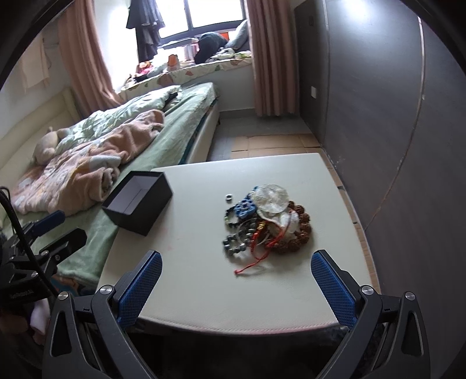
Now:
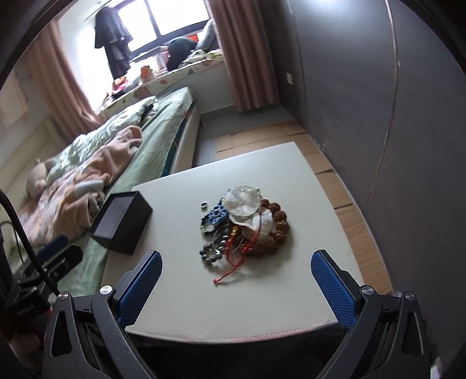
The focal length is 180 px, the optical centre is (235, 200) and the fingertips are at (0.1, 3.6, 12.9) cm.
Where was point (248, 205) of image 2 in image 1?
[276, 204]
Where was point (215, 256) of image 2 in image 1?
[239, 247]
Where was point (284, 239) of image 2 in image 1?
[307, 240]
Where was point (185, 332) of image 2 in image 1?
[199, 320]
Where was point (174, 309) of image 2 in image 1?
[190, 297]
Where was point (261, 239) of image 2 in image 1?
[286, 236]
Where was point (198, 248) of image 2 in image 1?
[221, 237]
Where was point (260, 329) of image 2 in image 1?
[277, 323]
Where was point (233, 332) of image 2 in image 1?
[250, 324]
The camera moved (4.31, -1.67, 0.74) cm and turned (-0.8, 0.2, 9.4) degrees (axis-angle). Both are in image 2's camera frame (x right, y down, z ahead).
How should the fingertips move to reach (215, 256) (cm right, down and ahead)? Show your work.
Same point in image 1: (239, 247)
Lens distortion: small
With the camera's turn undone = (239, 247) rotated by (0.8, -0.2, -9.4) degrees = (246, 243)
Disparity in x = 246 - 215 = 31 px
Pixels from centre = 246 - 235 = 11 px
Depth = (focal length · move right - pixels from centre · move ahead) / disparity = (180 · 4.31 - 11 · 0.74) / 31 = (775.8 - 8.14) / 31 = 767.66 / 31 = 24.8 cm
Right of the camera ≈ -3.0 cm
Down from the camera ≈ 7.9 cm
Offset = (right, down, depth) - fingertips = (-3.0, 7.9, 24.8) - (0.1, 3.6, 12.9) = (-3.1, 4.3, 11.9) cm
Between the fingers? no
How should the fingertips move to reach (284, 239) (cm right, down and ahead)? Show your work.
Same point in image 1: (307, 240)
Lens distortion: too large to triangulate
Estimated depth ≈ 23.0 cm
Right of the camera ≈ 6.5 cm
Down from the camera ≈ 5.2 cm
Offset = (right, down, depth) - fingertips = (6.5, 5.2, 23.0) - (0.1, 3.6, 12.9) = (6.4, 1.6, 10.1) cm
Between the fingers? no
